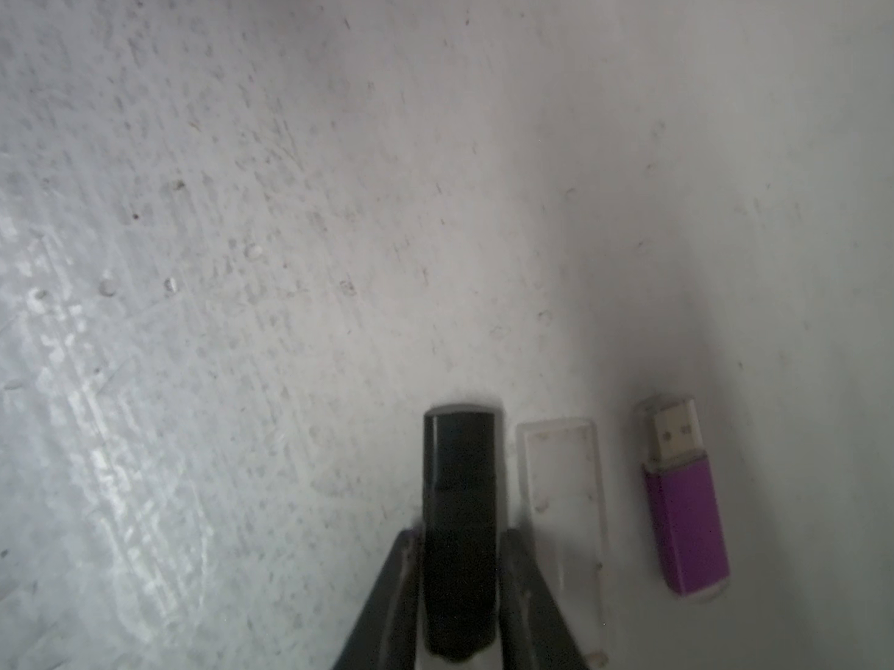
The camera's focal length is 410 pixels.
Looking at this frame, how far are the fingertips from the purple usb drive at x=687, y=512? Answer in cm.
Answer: 6.1 centimeters.
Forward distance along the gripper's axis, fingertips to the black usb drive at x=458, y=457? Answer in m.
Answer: 0.009 meters.
